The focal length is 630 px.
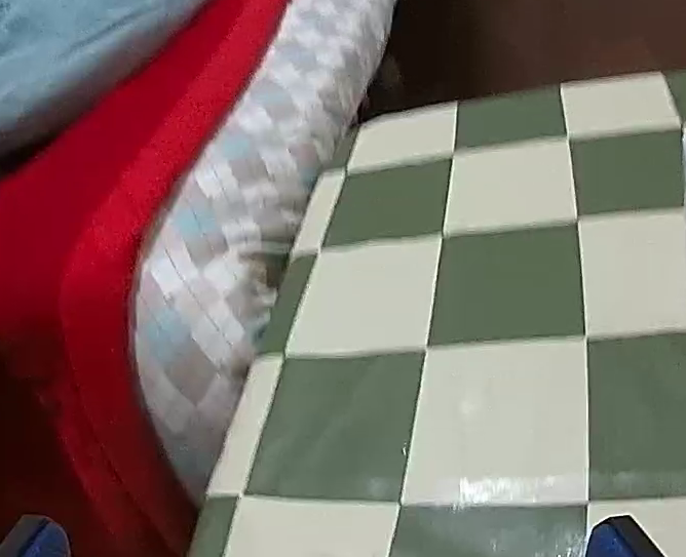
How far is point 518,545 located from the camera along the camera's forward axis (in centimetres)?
20.9

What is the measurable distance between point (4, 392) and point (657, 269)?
0.438m

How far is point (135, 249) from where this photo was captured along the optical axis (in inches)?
15.18

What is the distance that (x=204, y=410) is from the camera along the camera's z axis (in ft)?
1.206

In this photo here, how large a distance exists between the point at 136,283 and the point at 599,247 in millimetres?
269

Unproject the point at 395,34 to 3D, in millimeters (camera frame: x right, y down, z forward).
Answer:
(155, -710, 1726)

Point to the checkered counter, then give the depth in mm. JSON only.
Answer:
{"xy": [483, 419], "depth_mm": 254}

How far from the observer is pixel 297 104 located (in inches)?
21.20

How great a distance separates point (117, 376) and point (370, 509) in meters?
0.201

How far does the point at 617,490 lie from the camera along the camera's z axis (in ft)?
0.687

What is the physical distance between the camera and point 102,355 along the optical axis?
36.8 cm

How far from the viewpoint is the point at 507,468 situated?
0.766ft

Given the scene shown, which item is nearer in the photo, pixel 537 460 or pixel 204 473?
pixel 537 460

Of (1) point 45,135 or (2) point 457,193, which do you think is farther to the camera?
(1) point 45,135

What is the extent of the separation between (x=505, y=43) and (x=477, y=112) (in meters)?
1.181

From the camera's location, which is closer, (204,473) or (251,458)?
(251,458)

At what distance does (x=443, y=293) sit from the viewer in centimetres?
31.4

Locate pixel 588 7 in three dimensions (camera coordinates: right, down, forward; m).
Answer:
(0.649, -0.729, 1.473)
